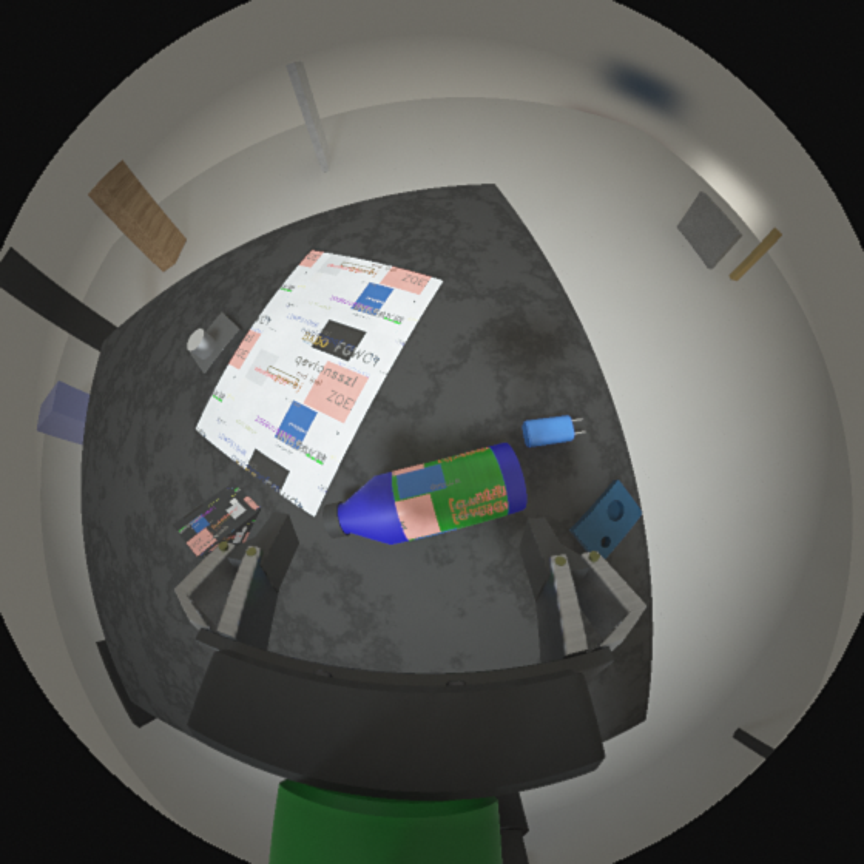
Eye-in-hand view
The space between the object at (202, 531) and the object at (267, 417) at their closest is 2.2 centimeters.
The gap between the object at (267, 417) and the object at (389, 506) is 2.7 centimeters.
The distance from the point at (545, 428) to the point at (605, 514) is 10.5 centimeters.
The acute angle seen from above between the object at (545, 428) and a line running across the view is 7°.
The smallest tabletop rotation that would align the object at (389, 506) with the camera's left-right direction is 14°.
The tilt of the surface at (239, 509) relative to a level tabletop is 48°.
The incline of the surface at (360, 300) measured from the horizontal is 0°.
